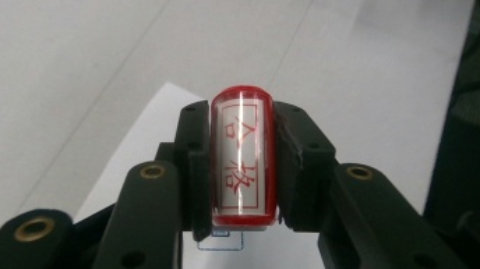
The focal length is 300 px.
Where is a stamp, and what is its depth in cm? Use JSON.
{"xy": [242, 159], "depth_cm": 10.0}
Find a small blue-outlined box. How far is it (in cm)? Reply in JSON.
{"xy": [222, 241], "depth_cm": 15.9}
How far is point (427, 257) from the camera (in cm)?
5.4
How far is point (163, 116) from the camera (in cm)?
18.3
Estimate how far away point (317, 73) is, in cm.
19.8
